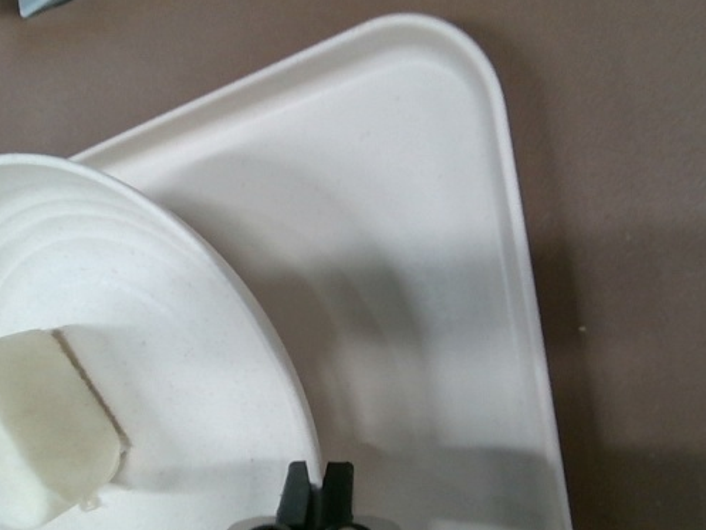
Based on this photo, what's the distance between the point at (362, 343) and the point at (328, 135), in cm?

6.8

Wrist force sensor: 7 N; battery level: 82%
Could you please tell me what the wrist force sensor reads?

The wrist force sensor reads 7 N.

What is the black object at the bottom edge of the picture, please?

Gripper fingers

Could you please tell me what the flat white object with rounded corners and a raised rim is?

A tray

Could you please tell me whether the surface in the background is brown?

Yes, it is.

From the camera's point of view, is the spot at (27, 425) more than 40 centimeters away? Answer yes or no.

No

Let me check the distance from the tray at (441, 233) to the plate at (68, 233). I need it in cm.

12.3

